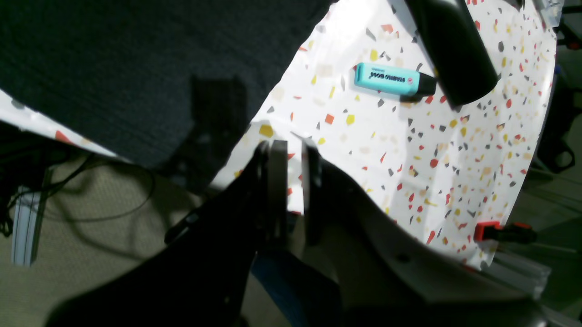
Given the point at (148, 210) and the point at (463, 237), return the one farther from the camera.
the point at (148, 210)
Checking: how far is the point at (110, 145) from my camera right now? A rough figure will do.
0.17 meters
From the camera, how far is the point at (106, 119)? A rough figure will do.
0.17 meters
Using depth, how far is the point at (110, 145) from the point at (106, 119)? A rough figure will do.
0.02 meters
Find the distance between the point at (166, 67) and the camera. A rough figure will do.
0.18 meters
